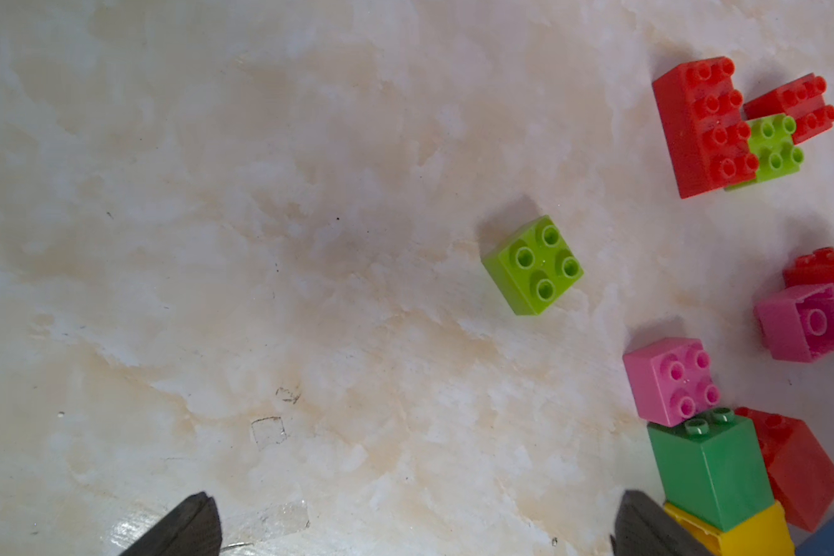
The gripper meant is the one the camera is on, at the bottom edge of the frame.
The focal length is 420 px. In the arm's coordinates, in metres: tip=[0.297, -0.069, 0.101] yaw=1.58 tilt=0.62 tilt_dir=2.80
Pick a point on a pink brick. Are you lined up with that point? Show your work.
Pink brick: at (673, 388)
Spot straight below the gripper: (361, 431)
Offset right in the picture: about 0.146 m
Offset up in the picture: about 0.015 m
Picture right, in the arm's axes = (cos(yaw), sin(yaw)) = (cos(1.58), sin(1.58)) = (-0.009, 1.000)
Picture up, in the arm's axes = (-sin(yaw), cos(yaw)) = (-1.000, -0.009)
Move = offset right * picture right + offset up * picture up = 0.146 * (-0.009, 1.000) + 0.015 * (-1.000, -0.009) = (-0.016, 0.146) m
New position = tip + move = (0.297, -0.069) + (-0.016, 0.146) = (0.281, 0.077) m
Length of the move = sqrt((-0.016)^2 + 0.146^2) = 0.147 m
Lined up (within 0.02 m)? 0.147 >= 0.02, so no
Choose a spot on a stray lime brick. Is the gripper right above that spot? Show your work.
Stray lime brick: at (532, 266)
Spot straight below the gripper: (361, 431)
Offset right in the picture: about 0.071 m
Offset up in the picture: about 0.066 m
Picture right, in the arm's axes = (cos(yaw), sin(yaw)) = (cos(1.58), sin(1.58)) = (-0.009, 1.000)
Picture up, in the arm's axes = (-sin(yaw), cos(yaw)) = (-1.000, -0.009)
Move = offset right * picture right + offset up * picture up = 0.071 * (-0.009, 1.000) + 0.066 * (-1.000, -0.009) = (-0.067, 0.070) m
New position = tip + move = (0.297, -0.069) + (-0.067, 0.070) = (0.230, 0.001) m
Length of the move = sqrt((-0.067)^2 + 0.070^2) = 0.097 m
Lined up (within 0.02 m)? 0.097 >= 0.02, so no
